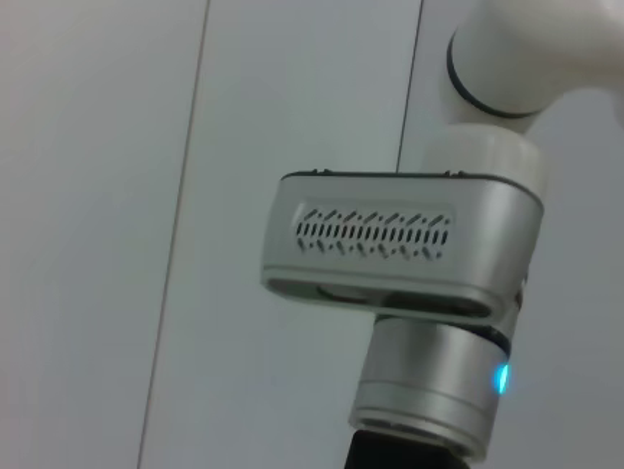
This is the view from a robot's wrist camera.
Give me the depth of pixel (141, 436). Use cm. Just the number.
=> 68.1
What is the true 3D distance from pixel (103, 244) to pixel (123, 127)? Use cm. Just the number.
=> 8.5
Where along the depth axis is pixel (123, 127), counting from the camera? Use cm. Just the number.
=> 62.9
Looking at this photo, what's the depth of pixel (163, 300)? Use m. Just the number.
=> 0.689
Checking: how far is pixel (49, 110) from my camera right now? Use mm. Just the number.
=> 567
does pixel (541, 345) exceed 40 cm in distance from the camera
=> yes
